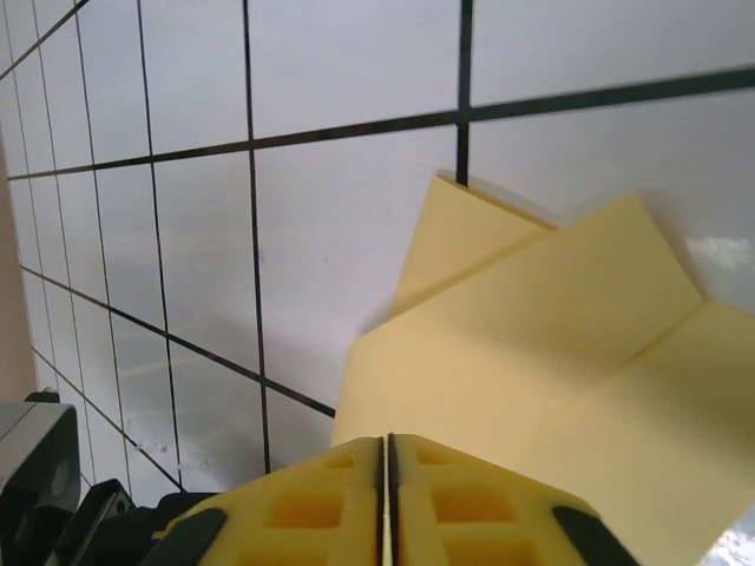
Operator: Estimate the straight-line distance from the gripper tips to the yellow paper at (467, 370). I need it in centimeters.
Robot: 4.5
